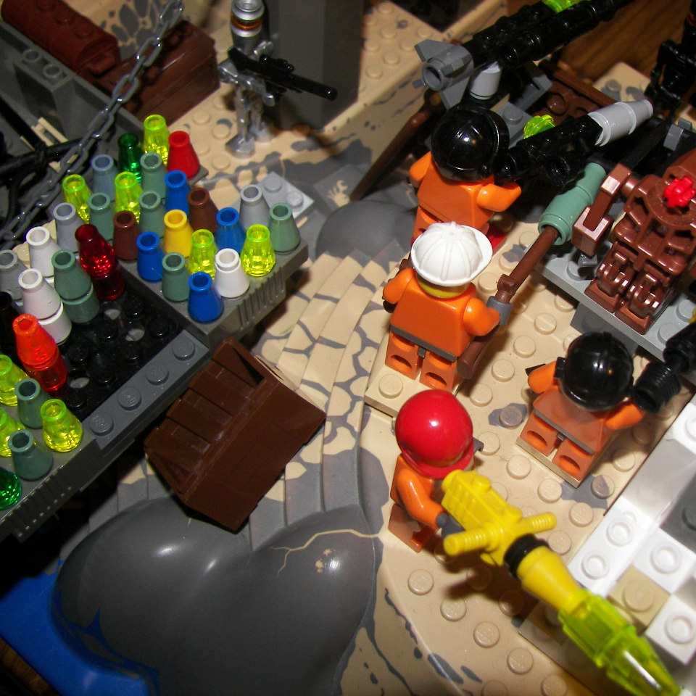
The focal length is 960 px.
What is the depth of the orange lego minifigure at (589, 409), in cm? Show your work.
Edges: (626, 347), (527, 450)
Actual span ≈ 2.7 cm
Span in the image = √((626 - 527)² + (450 - 347)²) = 143 px
Depth = focal length · actual span / span in the image = 960 · 2.7 / 143 = 18.1 cm
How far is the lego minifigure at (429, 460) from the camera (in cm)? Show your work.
Edges: (429, 389), (419, 550)
Actual span ≈ 2.9 cm
Span in the image = √((429 - 419)² + (550 - 389)²) = 161 px
Depth = focal length · actual span / span in the image = 960 · 2.9 / 161 = 17.3 cm
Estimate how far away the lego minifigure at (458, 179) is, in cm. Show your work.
Edges: (463, 102), (464, 225)
Actual span ≈ 2.6 cm
Span in the image = √((464 - 463)² + (225 - 102)²) = 123 px
Depth = focal length · actual span / span in the image = 960 · 2.6 / 123 = 20.3 cm
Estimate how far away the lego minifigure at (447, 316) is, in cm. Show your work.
Edges: (443, 222), (443, 390)
Actual span ≈ 3.3 cm
Span in the image = 390 - 222 = 168 px
Depth = focal length · actual span / span in the image = 960 · 3.3 / 168 = 18.9 cm
